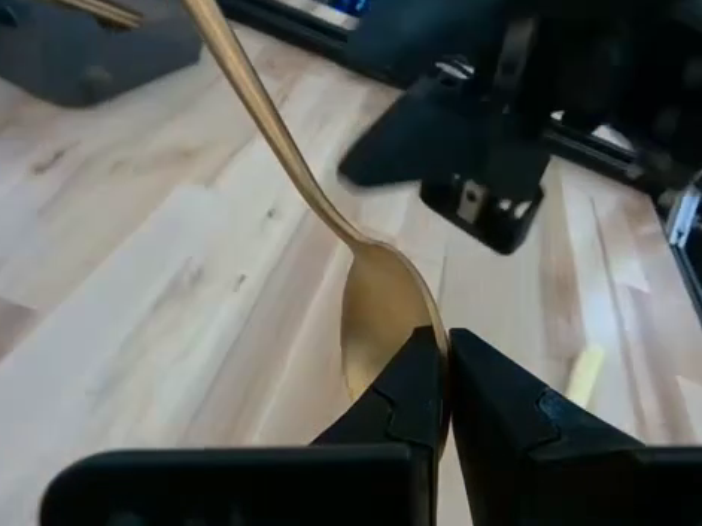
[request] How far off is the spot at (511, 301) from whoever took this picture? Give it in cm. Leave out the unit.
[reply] 39.3
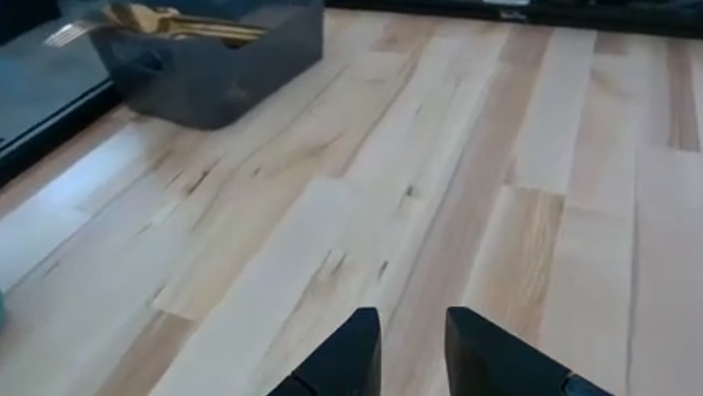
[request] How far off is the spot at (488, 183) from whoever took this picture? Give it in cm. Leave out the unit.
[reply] 37.8
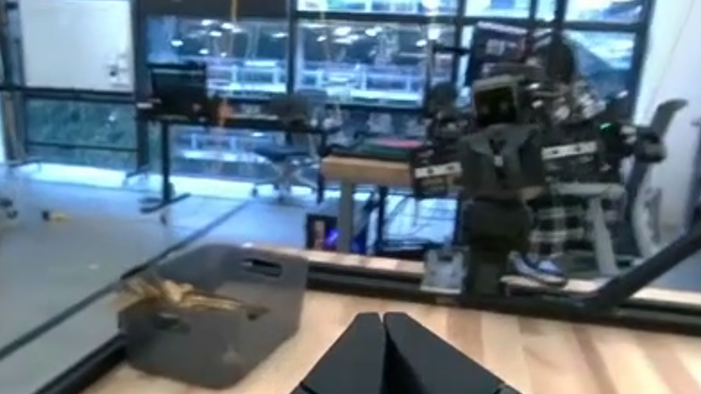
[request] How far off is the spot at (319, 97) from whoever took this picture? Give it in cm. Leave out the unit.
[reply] 405.1
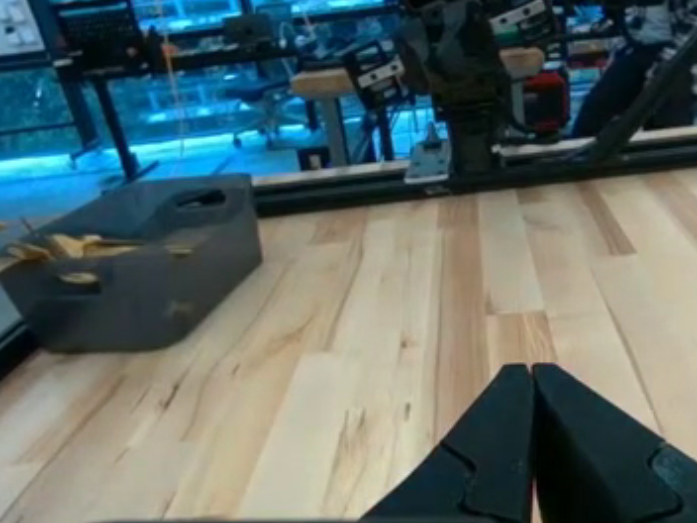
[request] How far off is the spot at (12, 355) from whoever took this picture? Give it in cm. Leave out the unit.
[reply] 53.4
